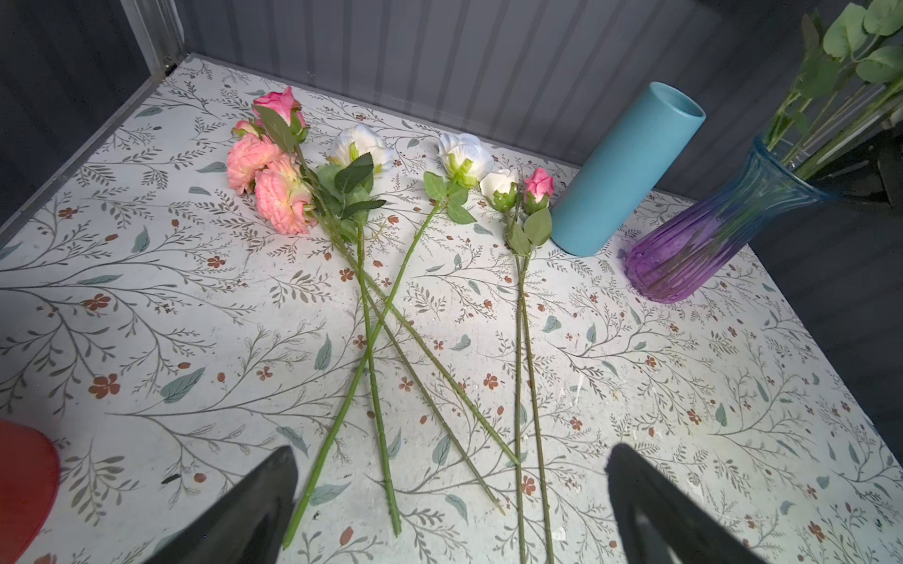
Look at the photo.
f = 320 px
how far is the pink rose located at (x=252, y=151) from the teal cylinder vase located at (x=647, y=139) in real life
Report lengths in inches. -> About 17.5 in.
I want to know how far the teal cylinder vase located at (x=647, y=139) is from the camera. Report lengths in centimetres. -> About 36.3 cm.
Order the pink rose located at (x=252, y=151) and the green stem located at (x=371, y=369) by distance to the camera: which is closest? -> The green stem.
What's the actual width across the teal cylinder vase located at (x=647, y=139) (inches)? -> About 3.3 in.
